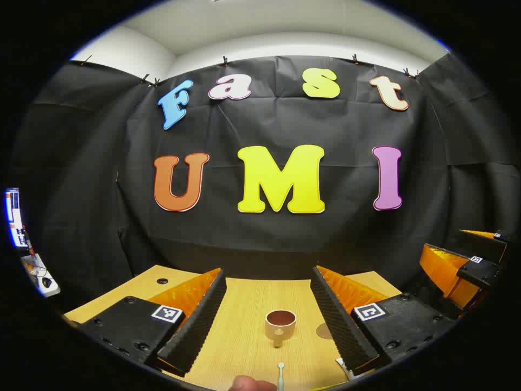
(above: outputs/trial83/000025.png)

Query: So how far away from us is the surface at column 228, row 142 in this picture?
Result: 68.4 cm
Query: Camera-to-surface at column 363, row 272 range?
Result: 60.3 cm
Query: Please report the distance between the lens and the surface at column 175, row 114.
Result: 71.1 cm
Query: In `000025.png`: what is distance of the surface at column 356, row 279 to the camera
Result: 55.6 cm
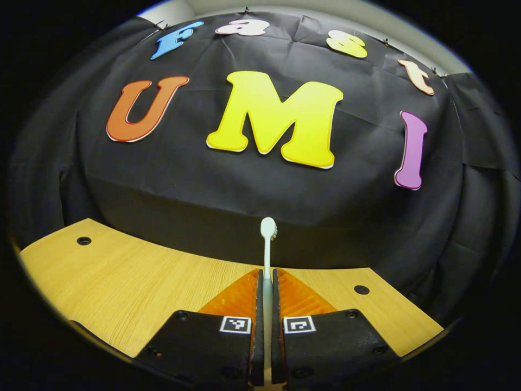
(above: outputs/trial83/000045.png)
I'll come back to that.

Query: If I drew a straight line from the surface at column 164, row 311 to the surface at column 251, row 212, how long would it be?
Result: 33.1 cm
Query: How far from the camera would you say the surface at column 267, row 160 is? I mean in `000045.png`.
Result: 43.3 cm
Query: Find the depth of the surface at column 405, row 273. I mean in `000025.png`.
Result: 52.5 cm
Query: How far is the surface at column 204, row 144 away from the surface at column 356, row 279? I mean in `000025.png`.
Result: 91.1 cm
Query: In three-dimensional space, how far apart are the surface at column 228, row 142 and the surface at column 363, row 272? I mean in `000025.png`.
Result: 87.3 cm
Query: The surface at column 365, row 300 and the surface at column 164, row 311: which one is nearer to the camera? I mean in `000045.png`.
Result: The surface at column 164, row 311
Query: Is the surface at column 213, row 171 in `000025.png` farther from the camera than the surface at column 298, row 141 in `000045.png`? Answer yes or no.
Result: Yes
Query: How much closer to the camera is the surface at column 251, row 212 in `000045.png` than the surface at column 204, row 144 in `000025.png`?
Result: 25.7 cm
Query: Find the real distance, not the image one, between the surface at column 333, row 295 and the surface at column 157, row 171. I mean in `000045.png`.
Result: 57.8 cm
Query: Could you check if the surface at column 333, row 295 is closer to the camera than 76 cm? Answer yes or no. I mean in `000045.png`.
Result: Yes
